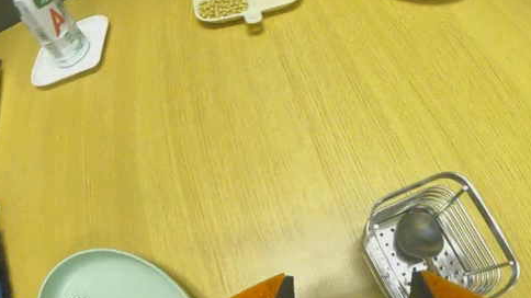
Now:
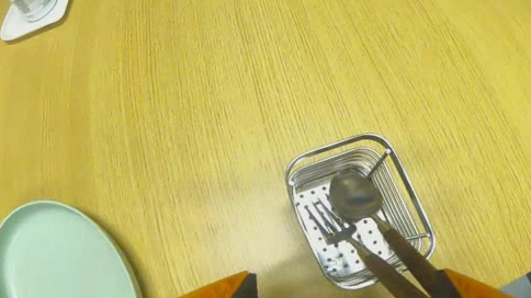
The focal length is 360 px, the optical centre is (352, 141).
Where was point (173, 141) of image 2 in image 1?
[232, 189]
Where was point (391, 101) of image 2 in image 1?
[446, 139]
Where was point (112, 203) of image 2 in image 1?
[170, 252]
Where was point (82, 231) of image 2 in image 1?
[145, 281]
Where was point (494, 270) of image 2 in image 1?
out of view
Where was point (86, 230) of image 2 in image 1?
[150, 280]
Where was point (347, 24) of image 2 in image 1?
[392, 65]
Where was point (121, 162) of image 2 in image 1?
[177, 211]
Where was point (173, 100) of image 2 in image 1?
[227, 147]
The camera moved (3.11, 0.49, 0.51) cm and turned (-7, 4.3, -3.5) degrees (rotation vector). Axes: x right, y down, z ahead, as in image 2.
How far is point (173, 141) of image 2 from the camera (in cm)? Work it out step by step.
Match in image 1: (232, 189)
Lens distortion: too large to triangulate
Depth by eye ~ 32.2 cm
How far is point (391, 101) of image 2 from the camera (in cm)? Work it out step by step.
Match in image 1: (446, 139)
Lens distortion: too large to triangulate
Depth by eye ~ 35.3 cm
